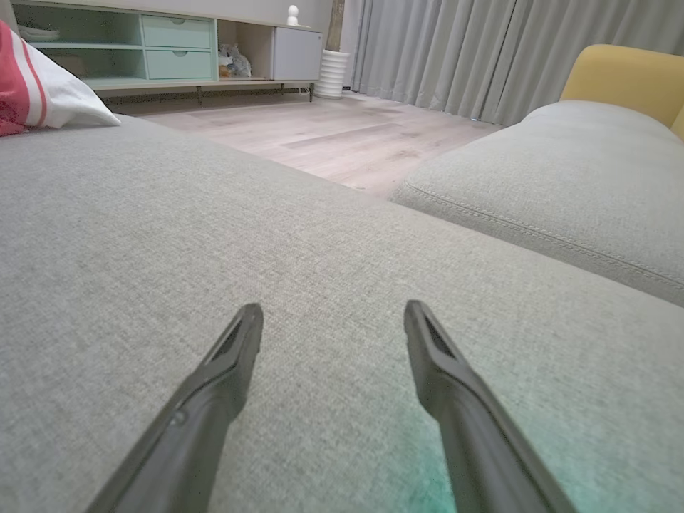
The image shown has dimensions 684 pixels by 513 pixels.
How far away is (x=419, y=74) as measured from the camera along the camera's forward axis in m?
3.455

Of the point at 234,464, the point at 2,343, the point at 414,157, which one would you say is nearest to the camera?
the point at 234,464

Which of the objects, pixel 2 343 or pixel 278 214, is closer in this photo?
pixel 2 343

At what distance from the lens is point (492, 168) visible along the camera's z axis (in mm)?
478

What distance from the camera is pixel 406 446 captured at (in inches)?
3.59

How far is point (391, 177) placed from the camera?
1584 mm

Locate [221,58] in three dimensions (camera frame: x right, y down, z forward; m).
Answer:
(-0.782, -1.283, 2.336)

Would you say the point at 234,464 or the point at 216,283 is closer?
the point at 234,464

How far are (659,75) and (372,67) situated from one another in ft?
7.875

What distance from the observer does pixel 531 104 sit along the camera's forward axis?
9.997ft

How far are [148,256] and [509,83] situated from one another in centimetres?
360.4

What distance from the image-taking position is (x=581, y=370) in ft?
0.421

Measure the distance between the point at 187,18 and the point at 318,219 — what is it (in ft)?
7.322

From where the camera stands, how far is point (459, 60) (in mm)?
3238

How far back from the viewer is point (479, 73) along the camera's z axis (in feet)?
10.471

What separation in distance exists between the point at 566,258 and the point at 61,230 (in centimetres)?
42.3

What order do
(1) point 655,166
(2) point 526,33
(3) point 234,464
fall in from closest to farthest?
(3) point 234,464 → (1) point 655,166 → (2) point 526,33

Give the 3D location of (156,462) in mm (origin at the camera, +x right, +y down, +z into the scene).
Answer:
(-32, 35, 56)

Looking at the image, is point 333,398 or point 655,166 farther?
point 655,166

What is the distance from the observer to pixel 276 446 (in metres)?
0.086

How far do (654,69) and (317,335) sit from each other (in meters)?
2.687

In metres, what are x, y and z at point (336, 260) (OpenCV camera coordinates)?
(-0.003, 0.002, 0.170)

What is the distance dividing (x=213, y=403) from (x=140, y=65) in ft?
7.406
